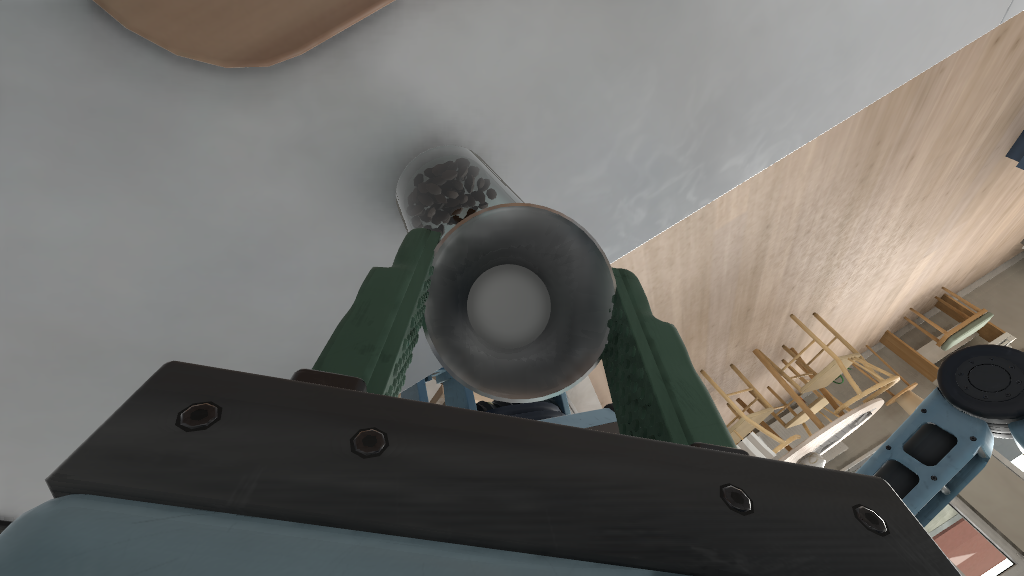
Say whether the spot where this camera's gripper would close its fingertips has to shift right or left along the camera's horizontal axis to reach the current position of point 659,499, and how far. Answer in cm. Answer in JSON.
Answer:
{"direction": "right", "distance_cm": 1.7}

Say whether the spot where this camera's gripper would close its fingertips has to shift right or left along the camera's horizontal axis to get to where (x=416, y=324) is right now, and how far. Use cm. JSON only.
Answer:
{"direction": "left", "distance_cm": 2.8}

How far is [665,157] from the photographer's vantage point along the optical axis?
351 millimetres

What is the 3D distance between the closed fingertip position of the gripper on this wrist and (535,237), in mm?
14

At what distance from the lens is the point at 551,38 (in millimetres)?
249

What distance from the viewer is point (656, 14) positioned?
0.266m

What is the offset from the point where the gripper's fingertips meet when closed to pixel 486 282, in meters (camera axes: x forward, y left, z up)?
(0.013, 0.012, -0.003)

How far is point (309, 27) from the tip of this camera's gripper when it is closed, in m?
0.136

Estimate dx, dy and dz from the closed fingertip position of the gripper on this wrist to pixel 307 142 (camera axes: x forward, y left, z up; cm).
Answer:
(7.7, 10.7, 7.0)

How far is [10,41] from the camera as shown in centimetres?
16.3

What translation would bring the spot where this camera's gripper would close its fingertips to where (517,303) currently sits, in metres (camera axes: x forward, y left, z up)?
(0.014, 0.001, -0.010)

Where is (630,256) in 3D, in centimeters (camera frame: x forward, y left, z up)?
(201.3, -53.0, 14.1)

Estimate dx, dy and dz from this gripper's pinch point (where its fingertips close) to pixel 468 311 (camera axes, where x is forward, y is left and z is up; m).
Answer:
(0.012, 0.019, -0.013)

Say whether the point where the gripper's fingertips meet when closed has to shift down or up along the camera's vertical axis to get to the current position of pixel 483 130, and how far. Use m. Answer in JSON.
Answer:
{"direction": "up", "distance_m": 0.089}

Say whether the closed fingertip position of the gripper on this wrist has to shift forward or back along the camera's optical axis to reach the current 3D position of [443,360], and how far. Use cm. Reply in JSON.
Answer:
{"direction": "back", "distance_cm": 2.3}

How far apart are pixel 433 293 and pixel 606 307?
5.3cm

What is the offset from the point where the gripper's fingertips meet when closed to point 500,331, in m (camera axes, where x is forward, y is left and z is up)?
(0.012, 0.007, -0.020)

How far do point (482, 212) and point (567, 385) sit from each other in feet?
0.188

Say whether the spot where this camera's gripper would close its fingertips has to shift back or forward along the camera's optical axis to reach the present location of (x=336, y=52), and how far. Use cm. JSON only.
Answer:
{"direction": "forward", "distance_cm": 5.6}

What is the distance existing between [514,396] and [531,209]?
0.184 ft
